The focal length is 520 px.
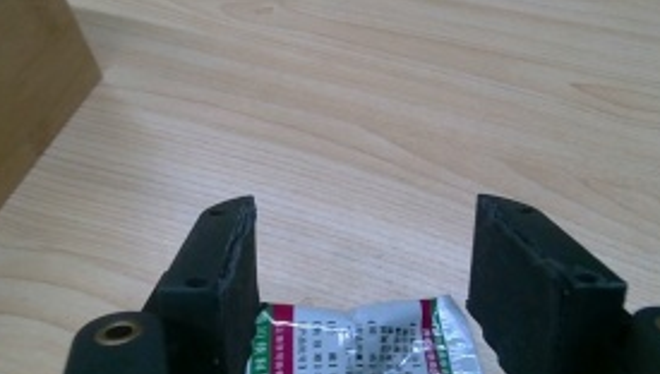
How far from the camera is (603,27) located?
26.6 centimetres

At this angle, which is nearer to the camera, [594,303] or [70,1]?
[594,303]

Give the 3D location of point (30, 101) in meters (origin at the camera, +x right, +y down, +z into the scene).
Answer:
(-0.120, -0.034, 0.206)

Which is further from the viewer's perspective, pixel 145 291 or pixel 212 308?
pixel 145 291

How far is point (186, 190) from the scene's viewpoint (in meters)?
0.209

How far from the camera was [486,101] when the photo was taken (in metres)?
0.236

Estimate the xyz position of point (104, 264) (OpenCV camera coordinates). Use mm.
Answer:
(-83, 29, 189)

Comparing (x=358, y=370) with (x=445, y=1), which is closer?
(x=358, y=370)

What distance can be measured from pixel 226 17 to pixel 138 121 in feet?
0.258

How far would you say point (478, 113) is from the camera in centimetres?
23.2

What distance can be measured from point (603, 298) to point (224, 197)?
15.9 centimetres

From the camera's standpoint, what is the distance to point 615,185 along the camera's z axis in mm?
210

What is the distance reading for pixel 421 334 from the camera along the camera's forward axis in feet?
0.556

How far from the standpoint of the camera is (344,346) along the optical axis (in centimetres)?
15.8

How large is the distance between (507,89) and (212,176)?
138mm

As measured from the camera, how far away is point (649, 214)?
20.2 cm

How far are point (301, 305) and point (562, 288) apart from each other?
0.397 ft
